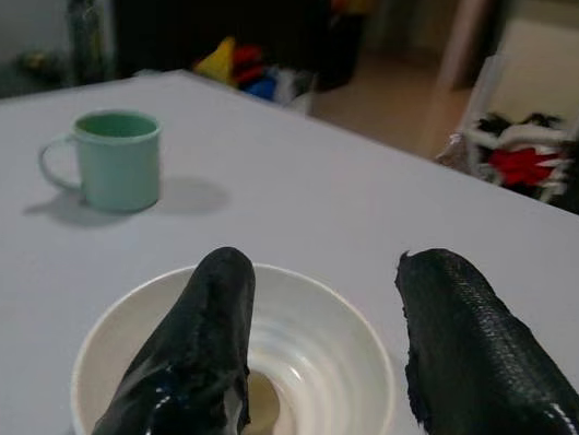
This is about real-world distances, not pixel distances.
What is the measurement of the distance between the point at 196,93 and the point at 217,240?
0.48 metres

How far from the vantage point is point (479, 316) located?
69 mm

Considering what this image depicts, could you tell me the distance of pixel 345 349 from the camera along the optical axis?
0.26 metres

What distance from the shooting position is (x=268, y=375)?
26.9cm

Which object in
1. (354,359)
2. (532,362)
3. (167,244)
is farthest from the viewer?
(167,244)

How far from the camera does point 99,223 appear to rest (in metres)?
0.41

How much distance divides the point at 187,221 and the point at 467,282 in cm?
37.9

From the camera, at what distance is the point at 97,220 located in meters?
0.42

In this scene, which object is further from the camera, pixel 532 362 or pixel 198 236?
pixel 198 236

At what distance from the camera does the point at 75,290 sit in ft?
1.11

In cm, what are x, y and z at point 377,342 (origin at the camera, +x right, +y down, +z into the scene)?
(4.9, 7.1, 24.9)

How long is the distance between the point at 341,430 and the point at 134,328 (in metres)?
0.13

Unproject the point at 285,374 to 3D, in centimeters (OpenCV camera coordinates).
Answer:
(-0.3, 9.6, 27.0)

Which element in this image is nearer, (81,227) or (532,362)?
(532,362)

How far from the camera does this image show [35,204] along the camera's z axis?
1.397ft

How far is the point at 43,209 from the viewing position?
0.42 metres

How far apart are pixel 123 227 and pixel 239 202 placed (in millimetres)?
120

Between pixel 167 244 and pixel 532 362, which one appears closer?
pixel 532 362

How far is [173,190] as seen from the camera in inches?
18.79

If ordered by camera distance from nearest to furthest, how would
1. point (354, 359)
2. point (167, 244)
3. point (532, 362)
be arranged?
point (532, 362)
point (354, 359)
point (167, 244)

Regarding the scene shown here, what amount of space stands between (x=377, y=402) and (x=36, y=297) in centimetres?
25.5

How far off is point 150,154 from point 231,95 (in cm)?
44.3

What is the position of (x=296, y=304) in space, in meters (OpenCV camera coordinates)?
(0.004, 0.055, 0.282)
